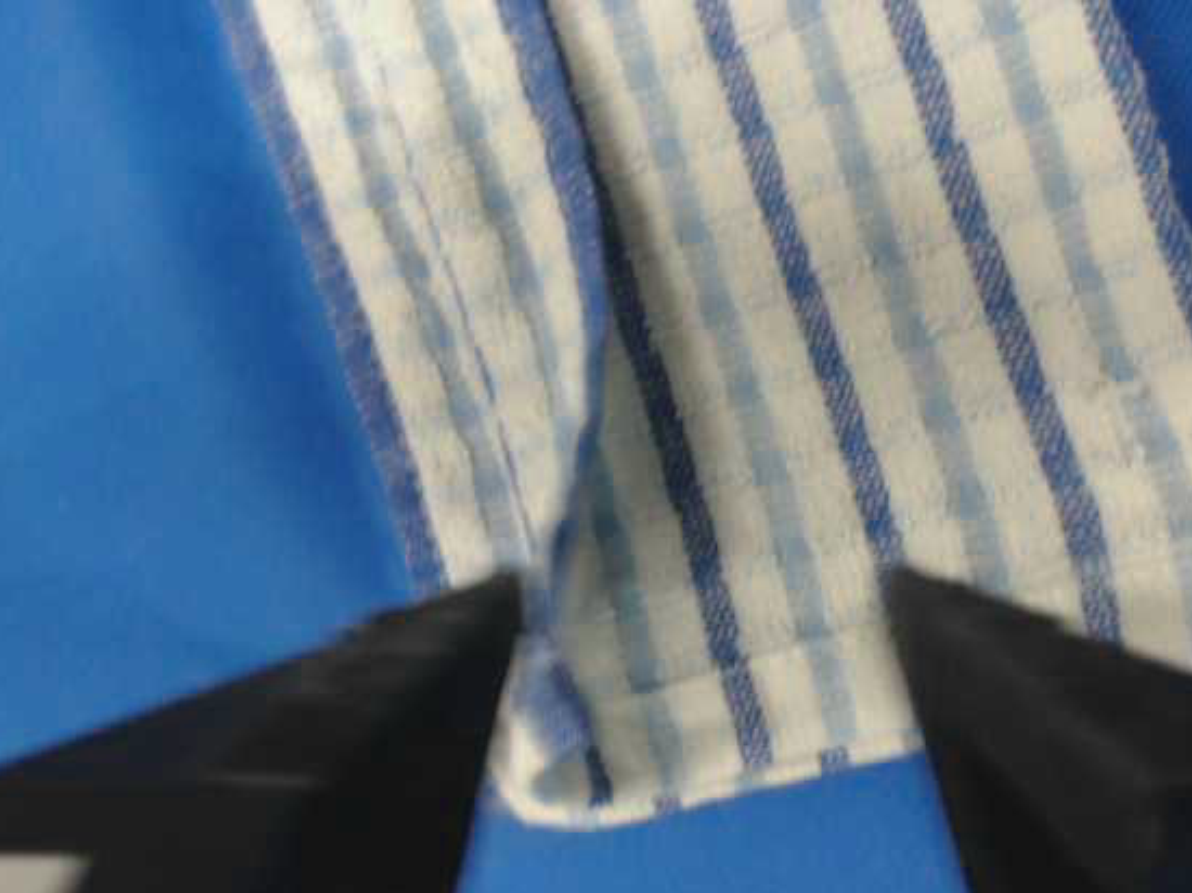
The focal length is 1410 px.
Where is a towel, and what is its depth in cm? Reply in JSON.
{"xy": [737, 304], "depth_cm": 21.7}
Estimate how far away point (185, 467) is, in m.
0.234
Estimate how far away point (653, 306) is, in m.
0.219
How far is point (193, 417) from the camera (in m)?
0.233
